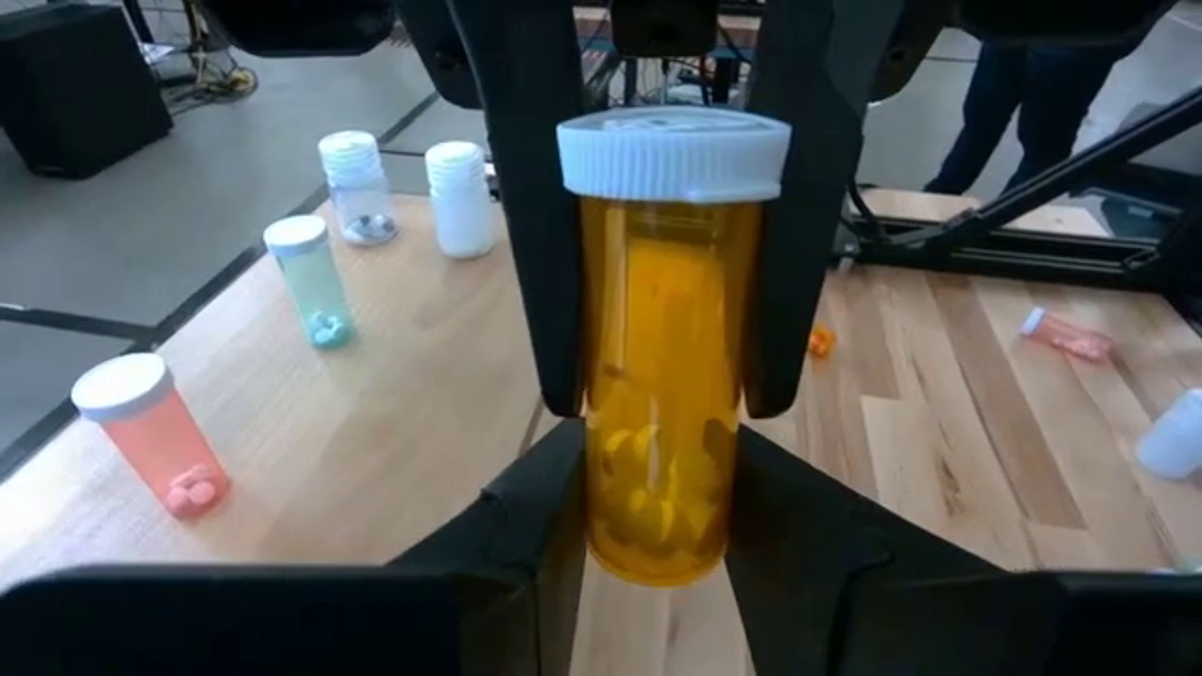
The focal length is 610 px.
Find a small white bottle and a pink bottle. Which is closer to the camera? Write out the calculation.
Small white bottle: pixel (461, 199), depth ≈ 35.0 cm
Pink bottle: pixel (123, 395), depth ≈ 19.1 cm
Comparison: 19.1 < 35.0
Closer to the camera: pink bottle
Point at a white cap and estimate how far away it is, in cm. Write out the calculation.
Position in the image: (662, 153)
Endpoints: (560, 154), (785, 154)
Apparent size = 785 - 560 = 225 px
Physical size ≈ 2.7 cm
Distance = focal length × physical size / apparent size = 610 × 2.7 / 225 = 7.3 cm
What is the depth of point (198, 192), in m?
2.513
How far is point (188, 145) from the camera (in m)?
2.862
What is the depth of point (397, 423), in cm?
26.8
